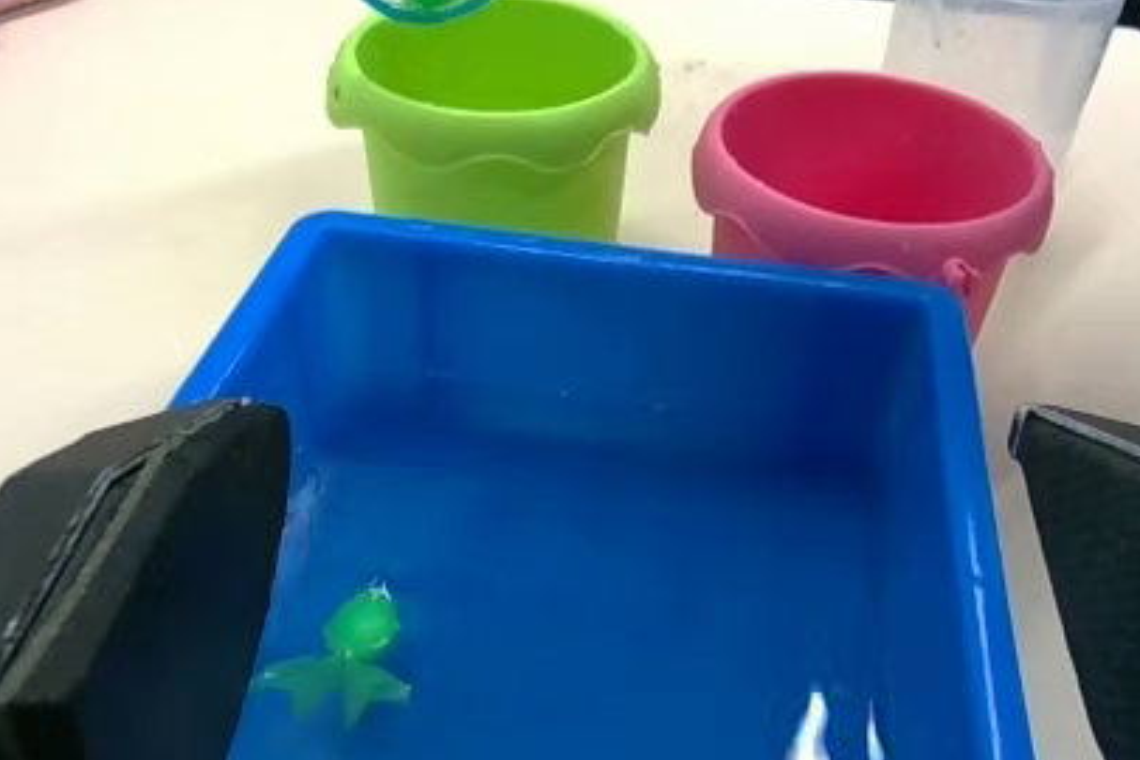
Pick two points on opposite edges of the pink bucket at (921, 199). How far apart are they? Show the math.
Real size ≈ 10.4 cm
Opposite edges: (701, 132), (1042, 237)
Size in the image = √((1042 - 701)² + (237 - 132)²) = 357 px
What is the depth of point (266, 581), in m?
0.093
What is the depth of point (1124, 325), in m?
0.428
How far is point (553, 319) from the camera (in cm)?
30.4
